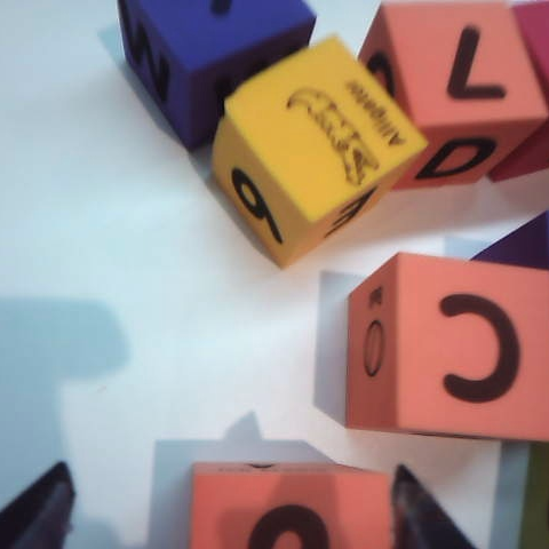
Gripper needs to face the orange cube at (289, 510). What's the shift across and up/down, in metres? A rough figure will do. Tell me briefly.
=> Shift it 0.01 m right and 0.03 m down.
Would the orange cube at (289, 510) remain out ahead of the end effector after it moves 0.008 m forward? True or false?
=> True.
